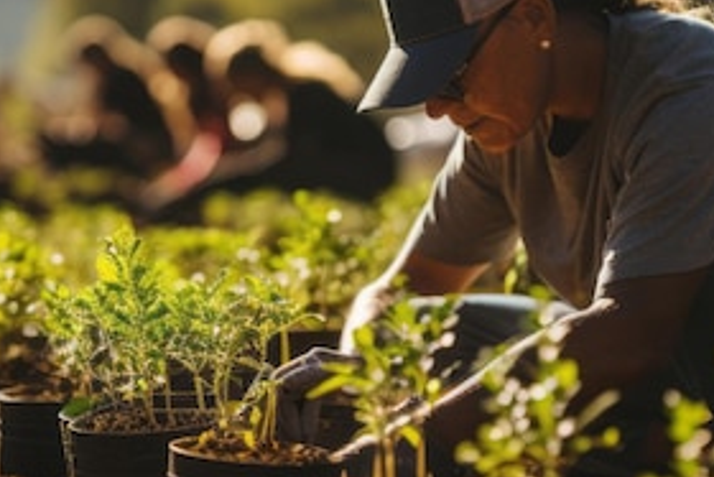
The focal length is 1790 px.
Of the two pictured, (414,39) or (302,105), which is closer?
(414,39)

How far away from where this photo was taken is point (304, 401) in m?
4.13

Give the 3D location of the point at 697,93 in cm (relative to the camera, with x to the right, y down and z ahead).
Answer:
(69, -30, 366)

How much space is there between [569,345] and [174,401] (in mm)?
2057

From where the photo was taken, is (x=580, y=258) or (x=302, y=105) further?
(x=302, y=105)

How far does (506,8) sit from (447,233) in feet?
2.93

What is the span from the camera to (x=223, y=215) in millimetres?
9219

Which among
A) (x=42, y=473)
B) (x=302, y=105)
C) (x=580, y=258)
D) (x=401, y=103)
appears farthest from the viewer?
(x=302, y=105)

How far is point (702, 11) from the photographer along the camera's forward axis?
4.22 metres

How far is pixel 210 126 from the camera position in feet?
41.7

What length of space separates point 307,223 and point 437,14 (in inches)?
69.6

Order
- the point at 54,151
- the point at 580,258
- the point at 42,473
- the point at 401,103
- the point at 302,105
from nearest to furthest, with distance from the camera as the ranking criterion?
1. the point at 401,103
2. the point at 580,258
3. the point at 42,473
4. the point at 302,105
5. the point at 54,151

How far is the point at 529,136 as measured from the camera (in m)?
4.21

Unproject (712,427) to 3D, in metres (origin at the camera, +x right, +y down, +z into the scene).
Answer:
(0.78, 0.41, 3.92)

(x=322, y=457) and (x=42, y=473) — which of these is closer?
(x=322, y=457)

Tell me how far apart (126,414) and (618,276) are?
58.6 inches

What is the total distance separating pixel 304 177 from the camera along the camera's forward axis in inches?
449

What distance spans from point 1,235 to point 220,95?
776 centimetres

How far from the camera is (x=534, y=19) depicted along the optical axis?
12.4ft

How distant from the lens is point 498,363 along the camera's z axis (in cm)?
319

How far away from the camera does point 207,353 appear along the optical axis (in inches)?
164

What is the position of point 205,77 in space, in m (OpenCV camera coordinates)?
(-1.12, -1.19, 13.28)

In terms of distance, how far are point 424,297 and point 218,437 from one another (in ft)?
2.65
